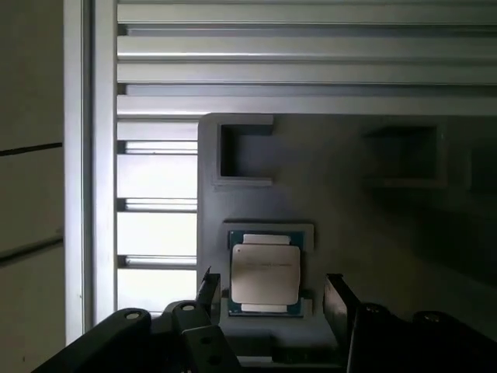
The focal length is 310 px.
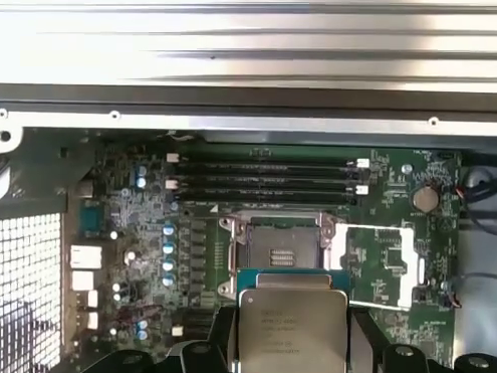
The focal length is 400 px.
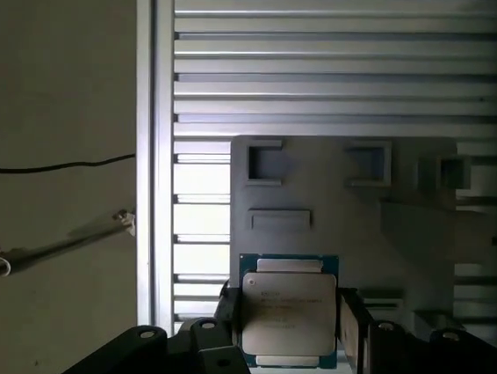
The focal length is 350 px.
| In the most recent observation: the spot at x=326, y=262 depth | 165 millimetres |
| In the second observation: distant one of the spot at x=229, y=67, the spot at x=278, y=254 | the spot at x=278, y=254 |
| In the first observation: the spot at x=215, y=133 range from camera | 164 millimetres |
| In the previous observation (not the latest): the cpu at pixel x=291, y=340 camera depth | 155 millimetres |
